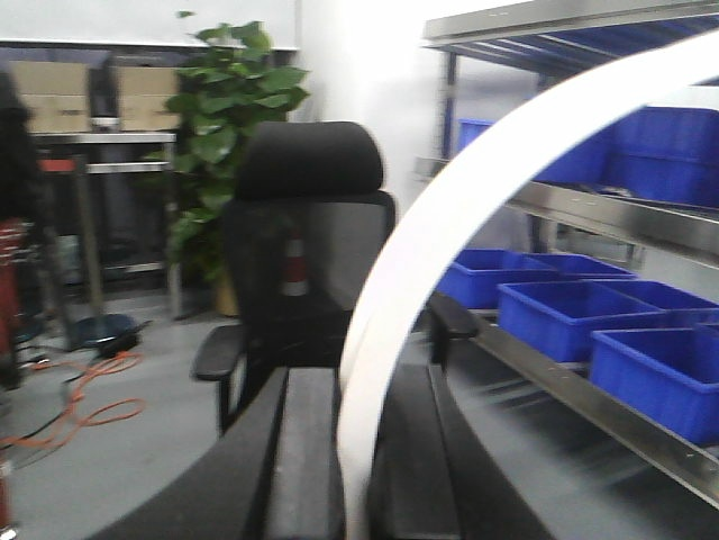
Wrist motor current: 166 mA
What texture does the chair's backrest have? See-through mesh
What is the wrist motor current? 166 mA
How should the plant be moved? Lift it by its pot, keeping it upright
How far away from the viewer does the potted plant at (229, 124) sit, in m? 2.56 meters from the camera.
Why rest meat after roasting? Resting lets the juices redistribute so the meat stays moist when cut.
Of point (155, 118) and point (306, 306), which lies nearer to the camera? Point (306, 306) is the nearer one.
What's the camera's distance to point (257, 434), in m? Close to 0.09 meters.
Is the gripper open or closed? The gripper looks closed, with its dark fingers close together around the white strip.
